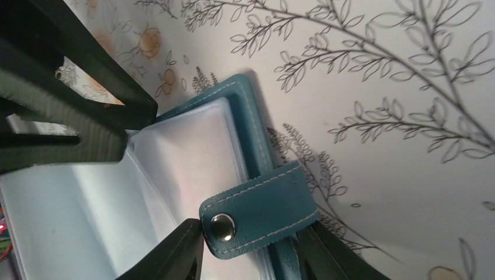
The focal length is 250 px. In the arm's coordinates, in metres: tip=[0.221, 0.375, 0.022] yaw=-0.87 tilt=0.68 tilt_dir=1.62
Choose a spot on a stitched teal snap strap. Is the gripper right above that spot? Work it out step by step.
Stitched teal snap strap: at (268, 205)
Going straight down, the gripper lands at: (253, 231)
Gap right in the image ≈ 0.011 m
Gap up in the image ≈ 0.013 m
Image right, in the arm's axes = (cos(yaw), sin(yaw)) = (cos(-0.87), sin(-0.87)) = (0.645, -0.764)
Image up, in the arm's axes = (-sin(yaw), cos(yaw)) = (0.764, 0.645)
Move = gap right × image right + gap up × image up = 0.011 × (0.645, -0.764) + 0.013 × (0.764, 0.645) = (0.017, 0.000) m
Goal = tip + move = (0.221, 0.375) + (0.017, 0.000) = (0.238, 0.375) m
Distance to move = √(0.017² + 0.000²) = 0.017 m
Lined up (within 0.02 m)? 0.017 < 0.02, so yes
